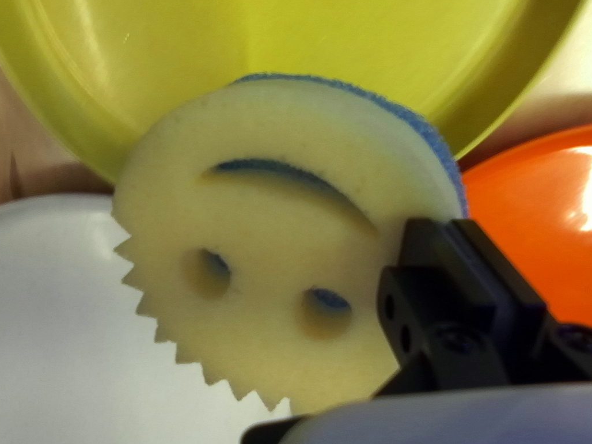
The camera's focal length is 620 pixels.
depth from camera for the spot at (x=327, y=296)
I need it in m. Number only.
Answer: 0.174
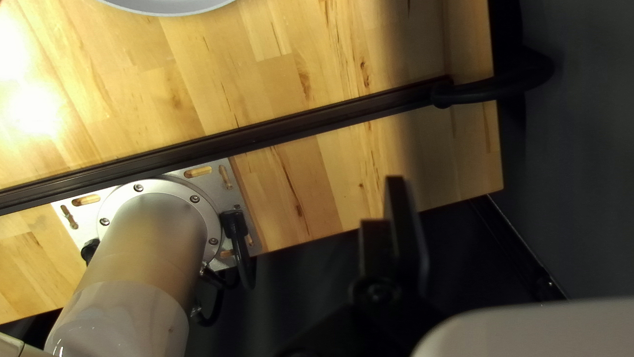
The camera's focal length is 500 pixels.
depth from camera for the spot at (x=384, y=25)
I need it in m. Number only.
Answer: 0.477
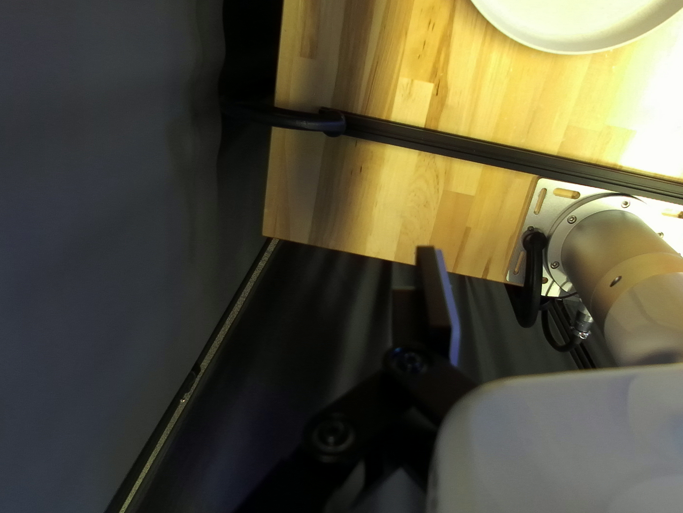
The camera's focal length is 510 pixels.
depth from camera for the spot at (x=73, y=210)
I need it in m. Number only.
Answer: 0.413
